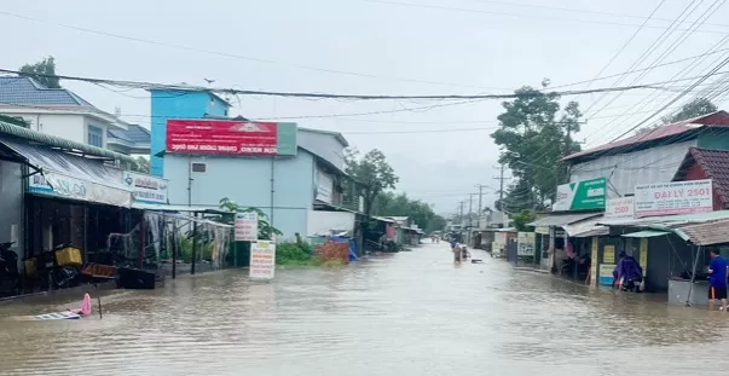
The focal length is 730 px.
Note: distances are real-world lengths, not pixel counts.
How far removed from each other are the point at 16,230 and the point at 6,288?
1768mm

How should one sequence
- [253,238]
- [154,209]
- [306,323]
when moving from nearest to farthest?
[306,323] → [154,209] → [253,238]

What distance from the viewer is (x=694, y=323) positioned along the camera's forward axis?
50.9ft

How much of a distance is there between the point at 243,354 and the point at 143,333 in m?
2.80

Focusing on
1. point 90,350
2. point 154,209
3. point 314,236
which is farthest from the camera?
point 314,236

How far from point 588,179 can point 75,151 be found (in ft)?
83.4

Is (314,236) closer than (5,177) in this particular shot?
No

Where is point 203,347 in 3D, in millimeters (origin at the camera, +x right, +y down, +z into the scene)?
(-2349, 2331, 10703)

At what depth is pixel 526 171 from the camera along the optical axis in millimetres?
68562

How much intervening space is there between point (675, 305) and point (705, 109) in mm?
34240

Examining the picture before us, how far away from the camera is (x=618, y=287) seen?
25.2 meters

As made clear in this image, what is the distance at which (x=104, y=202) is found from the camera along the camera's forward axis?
18312 mm

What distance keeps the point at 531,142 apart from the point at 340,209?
2154cm

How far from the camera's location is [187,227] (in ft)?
116

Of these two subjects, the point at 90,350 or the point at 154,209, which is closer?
the point at 90,350

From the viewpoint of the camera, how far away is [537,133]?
212 feet

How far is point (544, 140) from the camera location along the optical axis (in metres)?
60.8

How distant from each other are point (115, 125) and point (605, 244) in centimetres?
2896

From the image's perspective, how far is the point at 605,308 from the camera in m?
18.5

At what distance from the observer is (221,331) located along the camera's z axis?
12.4 meters

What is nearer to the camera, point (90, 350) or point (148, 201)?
point (90, 350)

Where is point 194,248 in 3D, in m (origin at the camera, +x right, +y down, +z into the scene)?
(-6.44, 2.28, 27.67)

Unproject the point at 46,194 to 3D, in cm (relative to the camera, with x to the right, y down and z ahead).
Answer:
(-797, 15, 1838)
